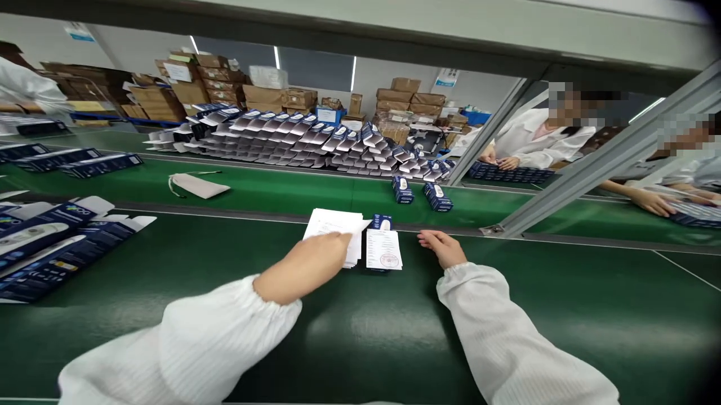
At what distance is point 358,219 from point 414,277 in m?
0.199

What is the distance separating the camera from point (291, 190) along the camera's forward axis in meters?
0.600

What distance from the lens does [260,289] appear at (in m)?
0.174

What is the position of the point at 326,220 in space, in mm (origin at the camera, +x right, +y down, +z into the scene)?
(-62, 45, 367)

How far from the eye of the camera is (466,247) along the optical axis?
1.736ft

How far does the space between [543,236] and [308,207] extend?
2.328 ft

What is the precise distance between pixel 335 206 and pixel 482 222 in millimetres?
466

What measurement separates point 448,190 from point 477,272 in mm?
565

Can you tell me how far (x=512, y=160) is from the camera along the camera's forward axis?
837mm

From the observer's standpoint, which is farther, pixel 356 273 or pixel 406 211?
pixel 406 211

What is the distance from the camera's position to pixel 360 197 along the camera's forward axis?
61.6 cm

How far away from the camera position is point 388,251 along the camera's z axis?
35.6cm

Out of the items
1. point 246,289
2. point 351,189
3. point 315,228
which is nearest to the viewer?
point 246,289

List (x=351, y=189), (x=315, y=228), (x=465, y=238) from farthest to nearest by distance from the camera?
(x=351, y=189) → (x=465, y=238) → (x=315, y=228)

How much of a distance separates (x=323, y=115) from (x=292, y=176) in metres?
2.942

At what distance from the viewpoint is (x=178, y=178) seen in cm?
55.5

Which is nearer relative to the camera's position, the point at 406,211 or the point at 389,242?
the point at 389,242

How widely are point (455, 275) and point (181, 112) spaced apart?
489.8cm

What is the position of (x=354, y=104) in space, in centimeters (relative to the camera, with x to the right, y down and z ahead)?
(-2.6, -233.8, 313.7)

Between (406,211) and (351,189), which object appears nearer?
(406,211)

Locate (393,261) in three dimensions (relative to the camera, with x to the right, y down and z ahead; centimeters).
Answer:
(7.1, 14.5, 33.8)

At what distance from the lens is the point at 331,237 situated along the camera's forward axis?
243mm

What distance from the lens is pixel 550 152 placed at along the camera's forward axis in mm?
903
